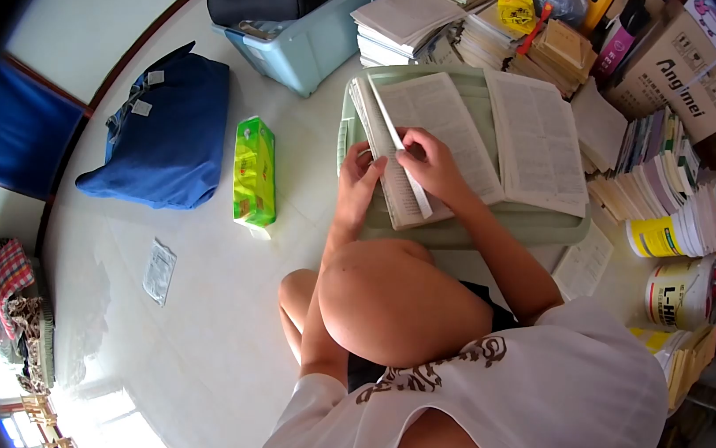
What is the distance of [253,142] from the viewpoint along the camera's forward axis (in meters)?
0.78

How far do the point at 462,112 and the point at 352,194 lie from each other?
275mm

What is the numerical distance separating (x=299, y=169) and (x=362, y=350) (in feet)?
2.49

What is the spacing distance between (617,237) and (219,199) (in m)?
1.57

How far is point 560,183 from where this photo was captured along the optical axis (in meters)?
0.44

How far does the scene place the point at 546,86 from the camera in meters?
0.48

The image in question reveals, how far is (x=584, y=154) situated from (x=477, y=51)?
0.56 m

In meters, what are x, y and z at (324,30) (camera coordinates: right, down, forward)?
(-0.117, -0.621, 0.703)

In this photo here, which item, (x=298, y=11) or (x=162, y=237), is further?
(x=162, y=237)

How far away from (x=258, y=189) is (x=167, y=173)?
0.32 metres

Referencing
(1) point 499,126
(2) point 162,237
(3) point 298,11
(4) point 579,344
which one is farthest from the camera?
(2) point 162,237

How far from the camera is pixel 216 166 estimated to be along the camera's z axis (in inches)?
33.59

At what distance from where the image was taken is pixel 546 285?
1.093ft

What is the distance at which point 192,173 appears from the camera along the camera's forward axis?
0.79 metres

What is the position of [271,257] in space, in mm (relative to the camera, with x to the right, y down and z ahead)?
(-282, 107, 845)

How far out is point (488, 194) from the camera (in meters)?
0.43

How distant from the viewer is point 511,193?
1.422 feet

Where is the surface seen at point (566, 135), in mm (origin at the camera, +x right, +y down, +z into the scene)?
(474, -211, 462)

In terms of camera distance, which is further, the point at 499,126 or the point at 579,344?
the point at 499,126

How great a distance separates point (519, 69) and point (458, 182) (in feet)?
2.37

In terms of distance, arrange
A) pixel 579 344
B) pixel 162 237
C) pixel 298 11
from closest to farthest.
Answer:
pixel 579 344, pixel 298 11, pixel 162 237

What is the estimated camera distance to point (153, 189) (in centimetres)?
68.6
